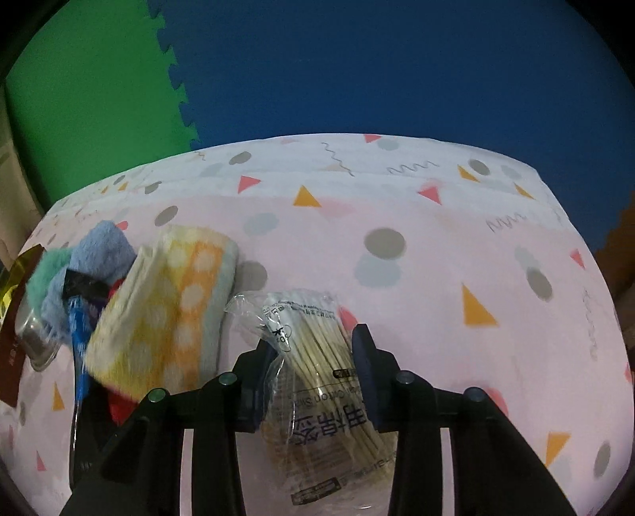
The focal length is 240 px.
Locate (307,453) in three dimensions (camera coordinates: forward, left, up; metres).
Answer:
(0.083, 0.004, -0.080)

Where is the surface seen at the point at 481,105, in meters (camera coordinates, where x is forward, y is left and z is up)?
(0.223, -0.229, 0.227)

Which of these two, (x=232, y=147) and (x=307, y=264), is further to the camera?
(x=232, y=147)

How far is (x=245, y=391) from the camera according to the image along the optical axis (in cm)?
7.2

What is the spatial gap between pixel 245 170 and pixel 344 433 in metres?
0.269

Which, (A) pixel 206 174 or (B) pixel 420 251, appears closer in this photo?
(B) pixel 420 251

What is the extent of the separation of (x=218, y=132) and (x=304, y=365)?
14.63 inches

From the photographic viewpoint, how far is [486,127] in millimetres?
244

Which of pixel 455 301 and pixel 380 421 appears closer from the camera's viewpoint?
pixel 380 421

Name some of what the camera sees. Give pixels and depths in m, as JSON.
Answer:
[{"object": "swab bag", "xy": [313, 357], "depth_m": 0.099}, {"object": "towel", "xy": [166, 313], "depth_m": 0.110}, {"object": "table", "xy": [436, 245], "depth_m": 0.166}]

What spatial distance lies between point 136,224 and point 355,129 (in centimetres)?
30.8

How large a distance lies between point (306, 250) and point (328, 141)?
191 mm

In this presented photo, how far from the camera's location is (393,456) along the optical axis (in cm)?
8.2

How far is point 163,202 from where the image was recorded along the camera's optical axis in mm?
245

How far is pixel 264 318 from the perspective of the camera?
112 millimetres

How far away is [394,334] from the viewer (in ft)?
0.420

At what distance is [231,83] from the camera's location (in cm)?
25.9

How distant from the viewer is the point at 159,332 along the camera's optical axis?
0.324ft
